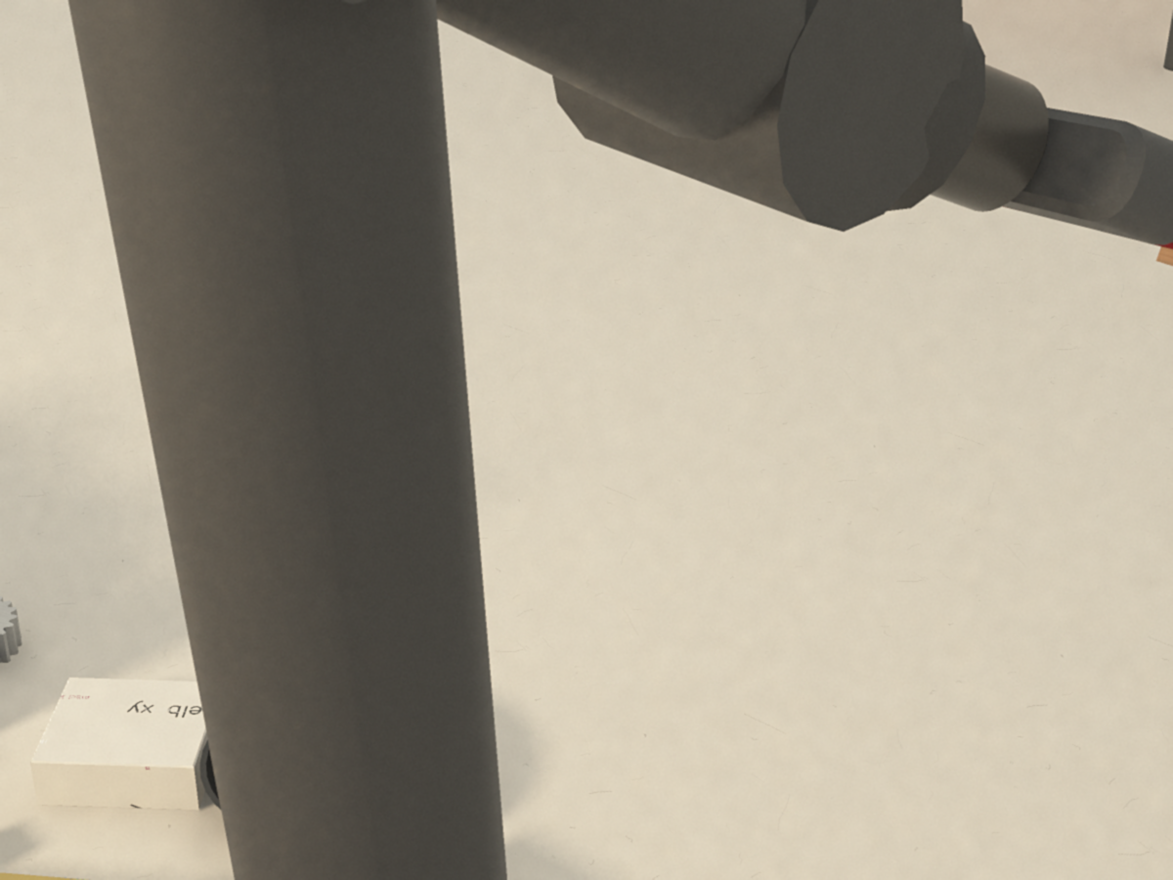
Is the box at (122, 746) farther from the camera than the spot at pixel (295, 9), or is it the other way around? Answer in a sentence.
Between the spot at pixel (295, 9) and the box at (122, 746), the one that lies farther from the camera is the box at (122, 746).
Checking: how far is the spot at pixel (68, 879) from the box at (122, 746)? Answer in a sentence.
The Euclidean distance from the spot at pixel (68, 879) to the box at (122, 746) measures 0.108 m.
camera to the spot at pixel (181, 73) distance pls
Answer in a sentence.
The spot at pixel (181, 73) lies at roughly 0.343 m from the camera.
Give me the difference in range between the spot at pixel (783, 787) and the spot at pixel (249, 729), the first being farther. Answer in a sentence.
The difference in camera distance, the spot at pixel (783, 787) minus the spot at pixel (249, 729), is 0.516 m.
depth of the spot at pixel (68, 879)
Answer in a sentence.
From the lens, the spot at pixel (68, 879) is about 0.829 m away.
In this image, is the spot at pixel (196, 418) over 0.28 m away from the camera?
Yes
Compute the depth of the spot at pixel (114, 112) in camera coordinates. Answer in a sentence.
The spot at pixel (114, 112) has a depth from the camera of 0.357 m.
